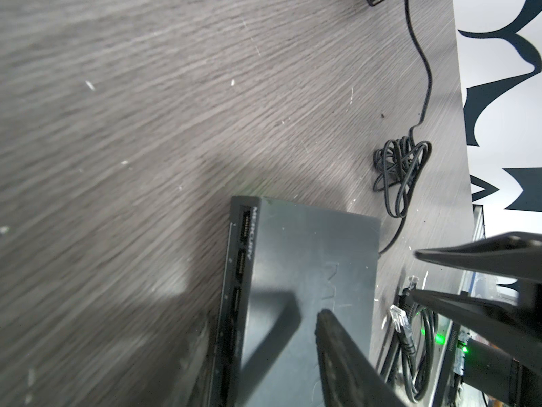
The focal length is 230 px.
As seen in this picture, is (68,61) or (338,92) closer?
(68,61)

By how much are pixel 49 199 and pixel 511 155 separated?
65.9 centimetres

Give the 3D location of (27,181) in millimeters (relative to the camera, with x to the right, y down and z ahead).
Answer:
(-67, -6, 60)

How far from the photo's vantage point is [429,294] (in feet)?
0.56

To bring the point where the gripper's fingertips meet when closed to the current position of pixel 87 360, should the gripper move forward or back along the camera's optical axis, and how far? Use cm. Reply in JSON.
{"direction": "back", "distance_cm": 2.4}

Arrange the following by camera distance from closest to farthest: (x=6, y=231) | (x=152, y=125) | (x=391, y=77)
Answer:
(x=6, y=231)
(x=152, y=125)
(x=391, y=77)

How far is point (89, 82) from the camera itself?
0.07 meters

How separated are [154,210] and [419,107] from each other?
0.969 feet

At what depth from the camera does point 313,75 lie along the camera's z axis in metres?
0.14

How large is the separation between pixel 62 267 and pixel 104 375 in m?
0.04

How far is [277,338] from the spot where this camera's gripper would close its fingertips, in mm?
8

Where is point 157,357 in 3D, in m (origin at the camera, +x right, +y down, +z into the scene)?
(-0.043, 0.054, 0.086)

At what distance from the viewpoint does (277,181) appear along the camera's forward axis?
12.2 cm

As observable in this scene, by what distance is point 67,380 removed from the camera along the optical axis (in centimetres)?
6.9

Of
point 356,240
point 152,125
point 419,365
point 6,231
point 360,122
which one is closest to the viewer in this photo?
point 6,231

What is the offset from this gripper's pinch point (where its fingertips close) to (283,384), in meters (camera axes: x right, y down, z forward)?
(0.009, 0.022, 0.000)

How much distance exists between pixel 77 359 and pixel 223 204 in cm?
6.7

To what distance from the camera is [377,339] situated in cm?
21.2

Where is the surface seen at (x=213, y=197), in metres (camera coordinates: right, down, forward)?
(-0.025, -0.003, 0.097)

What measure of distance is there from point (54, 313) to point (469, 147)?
2.137 feet

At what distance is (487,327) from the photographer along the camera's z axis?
0.15 meters

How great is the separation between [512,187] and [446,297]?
19.32 inches

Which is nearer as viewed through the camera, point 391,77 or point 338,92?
point 338,92

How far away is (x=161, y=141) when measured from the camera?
3.23 inches

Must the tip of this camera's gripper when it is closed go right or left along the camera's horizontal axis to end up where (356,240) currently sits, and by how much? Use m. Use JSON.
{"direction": "right", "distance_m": 0.052}

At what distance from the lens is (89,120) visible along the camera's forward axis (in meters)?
0.07

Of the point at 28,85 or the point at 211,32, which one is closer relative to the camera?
the point at 28,85
